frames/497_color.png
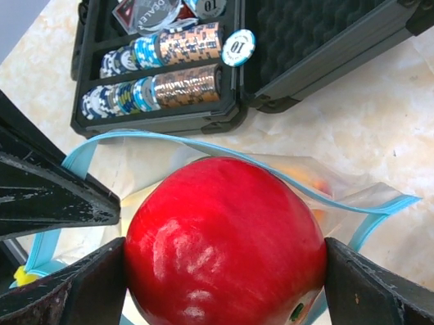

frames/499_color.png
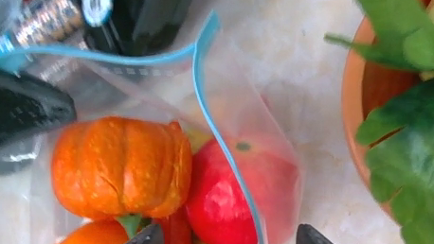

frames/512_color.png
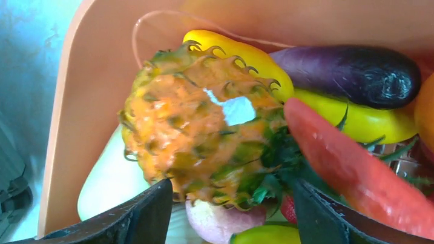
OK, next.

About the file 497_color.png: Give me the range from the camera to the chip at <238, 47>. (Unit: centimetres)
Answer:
36.1 centimeters.
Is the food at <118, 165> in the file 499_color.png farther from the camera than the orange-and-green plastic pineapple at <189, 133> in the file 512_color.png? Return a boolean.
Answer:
True
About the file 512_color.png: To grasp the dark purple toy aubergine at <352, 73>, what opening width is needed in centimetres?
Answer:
4.1 centimeters.
